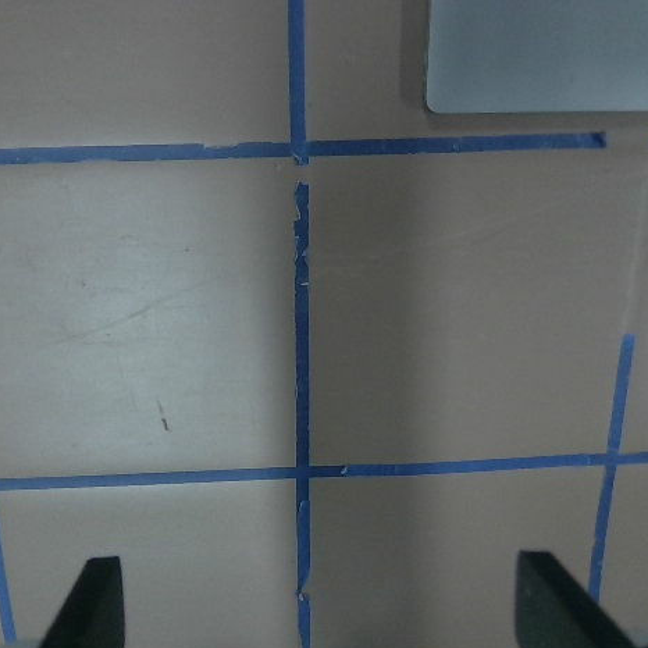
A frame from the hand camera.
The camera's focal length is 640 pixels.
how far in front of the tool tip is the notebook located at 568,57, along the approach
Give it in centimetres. about 27.4 cm
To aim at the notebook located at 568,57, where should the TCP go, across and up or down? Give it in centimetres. right 17.7 cm / up 20.5 cm
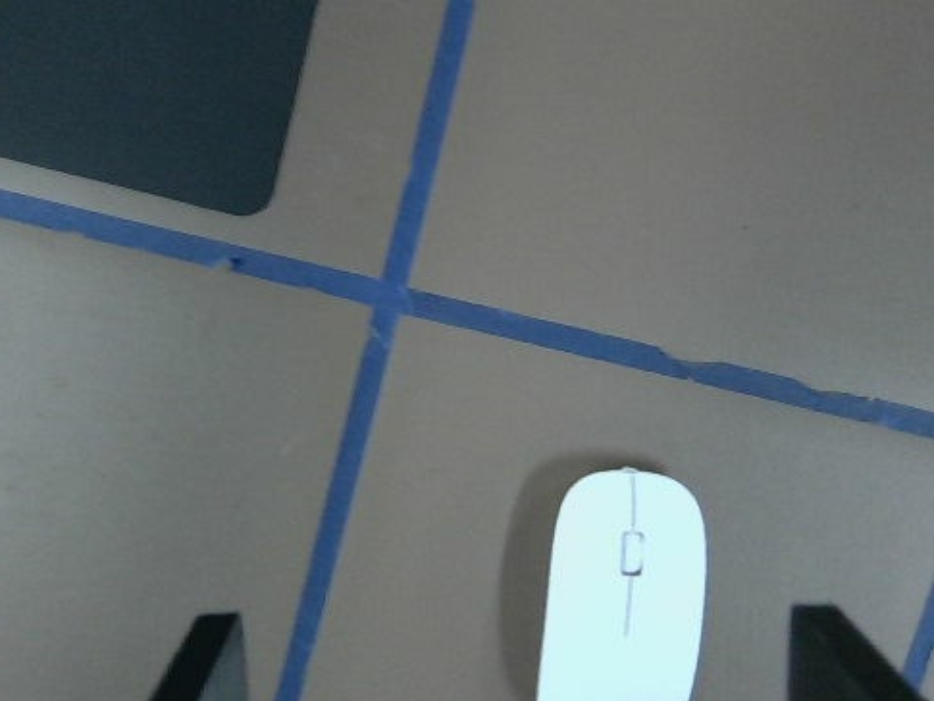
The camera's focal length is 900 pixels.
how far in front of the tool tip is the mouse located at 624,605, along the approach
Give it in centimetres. about 15.7 cm
